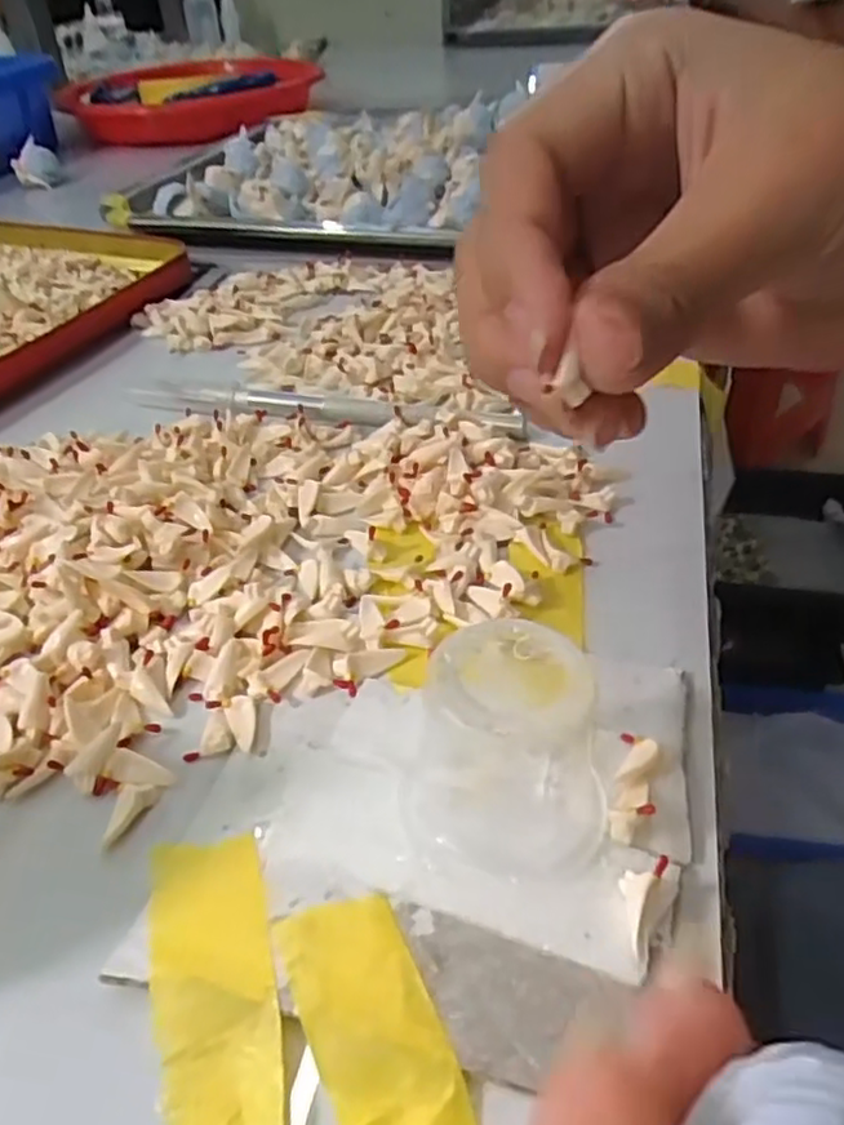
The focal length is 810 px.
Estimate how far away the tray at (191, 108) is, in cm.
68.8
